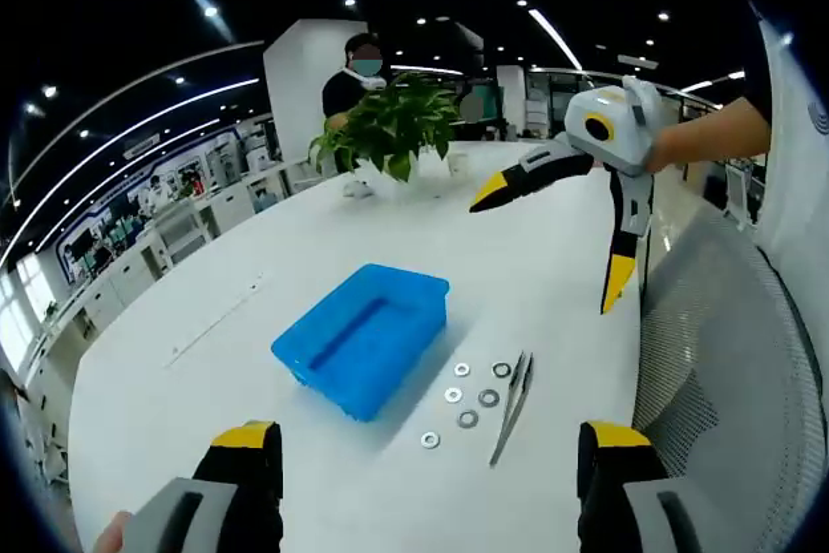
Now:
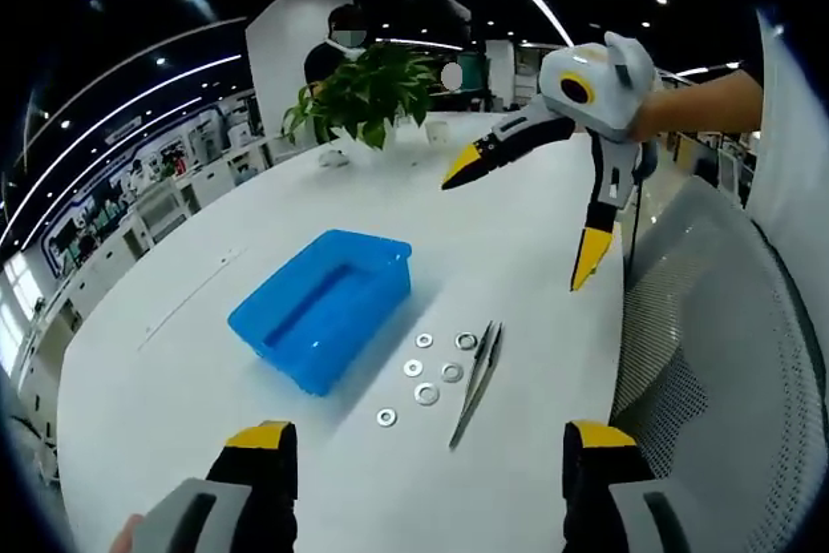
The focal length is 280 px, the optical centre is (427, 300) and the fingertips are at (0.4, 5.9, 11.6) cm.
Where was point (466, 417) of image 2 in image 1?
[504, 438]
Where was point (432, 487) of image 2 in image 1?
[473, 502]
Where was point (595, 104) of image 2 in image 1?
[614, 141]
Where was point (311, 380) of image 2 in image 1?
[358, 407]
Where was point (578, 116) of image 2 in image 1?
[598, 153]
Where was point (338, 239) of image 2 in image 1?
[377, 274]
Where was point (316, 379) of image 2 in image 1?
[363, 406]
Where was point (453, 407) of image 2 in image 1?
[492, 430]
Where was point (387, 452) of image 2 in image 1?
[430, 471]
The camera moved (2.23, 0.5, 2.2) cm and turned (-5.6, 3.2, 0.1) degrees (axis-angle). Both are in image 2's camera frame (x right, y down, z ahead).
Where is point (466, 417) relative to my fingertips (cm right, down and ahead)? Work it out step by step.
Match in image 1: (504, 438)
Lens distortion: too large to triangulate
Estimated depth ≈ 19.8 cm
Right of the camera ≈ 3.0 cm
Down from the camera ≈ 8.8 cm
Offset = (right, down, depth) - fingertips = (3.0, 8.8, 19.8) - (0.4, 5.9, 11.6) = (2.6, 2.9, 8.2) cm
Between the fingers? no
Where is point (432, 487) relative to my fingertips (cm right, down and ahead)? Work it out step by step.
Match in image 1: (473, 502)
Lens distortion: too large to triangulate
Estimated depth ≈ 16.1 cm
Right of the camera ≈ 0.3 cm
Down from the camera ≈ 12.8 cm
Offset = (right, down, depth) - fingertips = (0.3, 12.8, 16.1) - (0.4, 5.9, 11.6) = (-0.1, 6.9, 4.5) cm
Between the fingers? no
